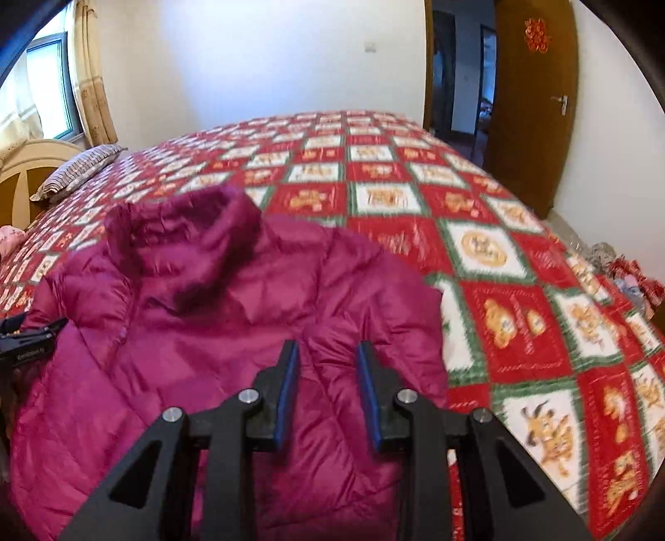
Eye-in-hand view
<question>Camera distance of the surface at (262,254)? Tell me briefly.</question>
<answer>18.8cm from the camera.</answer>
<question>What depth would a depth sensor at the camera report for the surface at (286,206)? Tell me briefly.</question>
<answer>About 30.4cm from the camera.</answer>
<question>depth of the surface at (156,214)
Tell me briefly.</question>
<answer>22.3cm or so.</answer>
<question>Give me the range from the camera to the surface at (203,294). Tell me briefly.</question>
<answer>I'd say 15.7cm.</answer>
